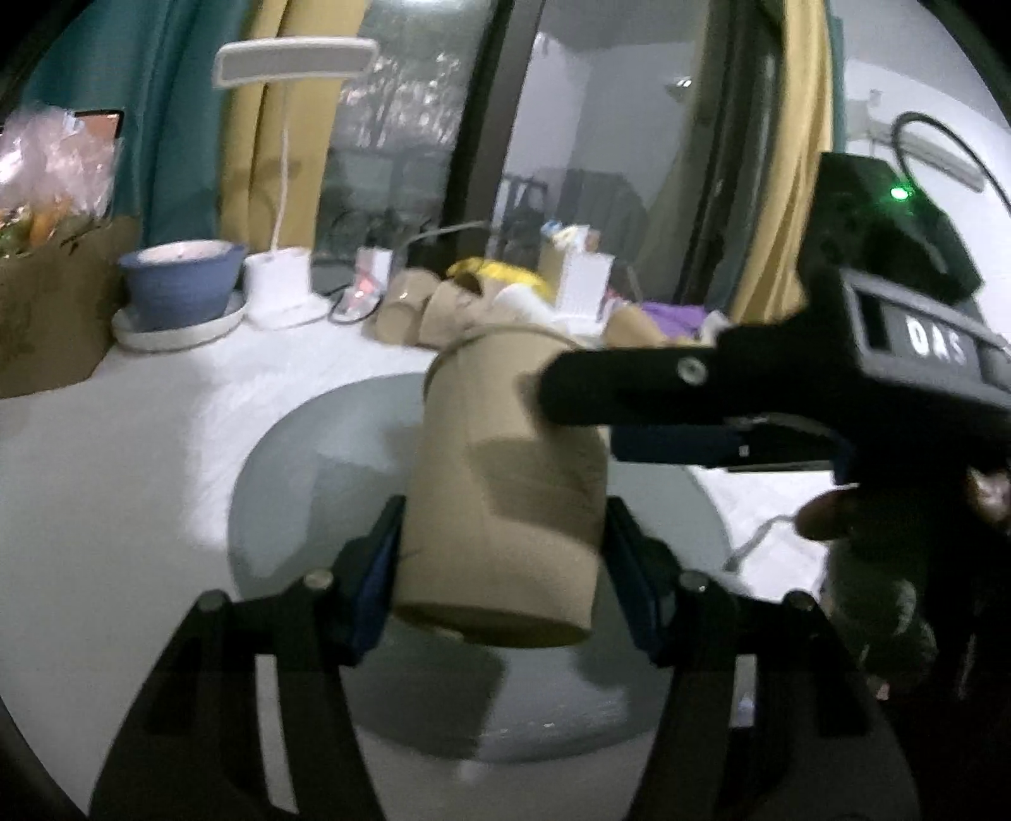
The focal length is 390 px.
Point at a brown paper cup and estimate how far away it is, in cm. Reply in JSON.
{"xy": [506, 480], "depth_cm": 9.2}
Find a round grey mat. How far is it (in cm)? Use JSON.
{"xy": [304, 480], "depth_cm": 19.7}
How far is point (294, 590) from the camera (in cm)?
6.9
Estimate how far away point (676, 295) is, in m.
1.17
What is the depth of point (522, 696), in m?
0.12
